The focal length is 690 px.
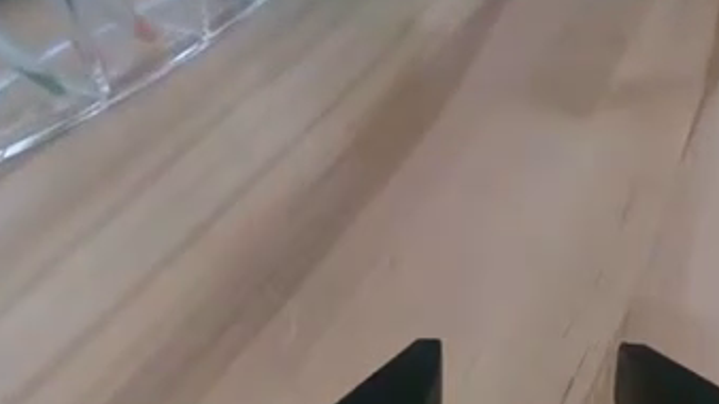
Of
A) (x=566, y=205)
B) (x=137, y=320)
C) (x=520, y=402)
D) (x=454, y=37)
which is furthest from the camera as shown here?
(x=454, y=37)

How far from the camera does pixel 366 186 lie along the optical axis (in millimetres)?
295

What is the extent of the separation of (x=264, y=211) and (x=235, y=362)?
0.241 feet

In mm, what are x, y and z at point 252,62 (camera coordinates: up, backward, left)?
(72, -375, 54)

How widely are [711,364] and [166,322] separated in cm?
18.7

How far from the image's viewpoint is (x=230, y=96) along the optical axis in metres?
0.351

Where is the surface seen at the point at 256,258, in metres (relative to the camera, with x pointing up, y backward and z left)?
(-0.022, -0.267, 0.038)

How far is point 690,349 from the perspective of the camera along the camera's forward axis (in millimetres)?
220

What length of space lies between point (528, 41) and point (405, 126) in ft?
0.346

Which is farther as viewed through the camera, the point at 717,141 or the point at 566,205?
the point at 717,141

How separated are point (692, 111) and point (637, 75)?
0.038 m

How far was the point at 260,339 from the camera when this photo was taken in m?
0.238

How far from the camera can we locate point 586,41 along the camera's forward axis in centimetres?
37.8

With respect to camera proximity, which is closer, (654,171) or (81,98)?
(654,171)

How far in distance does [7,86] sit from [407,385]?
334 mm

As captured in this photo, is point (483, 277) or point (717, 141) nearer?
point (483, 277)

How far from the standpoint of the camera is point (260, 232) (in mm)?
278

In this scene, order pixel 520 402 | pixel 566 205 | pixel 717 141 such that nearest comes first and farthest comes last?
pixel 520 402, pixel 566 205, pixel 717 141

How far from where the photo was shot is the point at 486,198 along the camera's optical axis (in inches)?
11.18

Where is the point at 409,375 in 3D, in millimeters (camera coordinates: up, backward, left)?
(-23, -89, -7)

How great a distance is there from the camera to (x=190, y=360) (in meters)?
0.234

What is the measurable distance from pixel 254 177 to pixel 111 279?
0.071 metres

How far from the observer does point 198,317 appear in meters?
0.247
